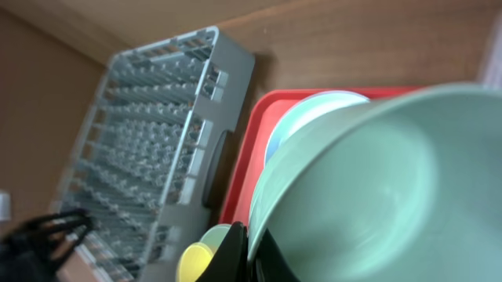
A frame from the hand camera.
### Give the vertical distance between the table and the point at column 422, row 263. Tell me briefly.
Measured up from the table, the point at column 422, row 263 is at 16.0cm.

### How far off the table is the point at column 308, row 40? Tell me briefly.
Relative to the table, the height of the point at column 308, row 40 is 0.0cm.

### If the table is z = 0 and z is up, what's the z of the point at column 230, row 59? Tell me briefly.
The point at column 230, row 59 is 6.0cm above the table.

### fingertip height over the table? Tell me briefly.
To bring its tips level with the table, the hand must descend 25.9cm.

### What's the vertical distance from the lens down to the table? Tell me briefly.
The camera is 33.9cm above the table.

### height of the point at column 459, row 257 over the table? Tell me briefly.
Relative to the table, the height of the point at column 459, row 257 is 15.8cm.

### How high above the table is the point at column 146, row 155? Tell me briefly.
The point at column 146, row 155 is 2.3cm above the table.

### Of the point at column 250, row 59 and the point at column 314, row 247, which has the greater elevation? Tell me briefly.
The one that's higher is the point at column 314, row 247.

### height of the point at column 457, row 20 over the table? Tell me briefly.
The point at column 457, row 20 is 0.0cm above the table.

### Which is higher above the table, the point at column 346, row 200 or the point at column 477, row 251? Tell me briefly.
The one that's higher is the point at column 346, row 200.

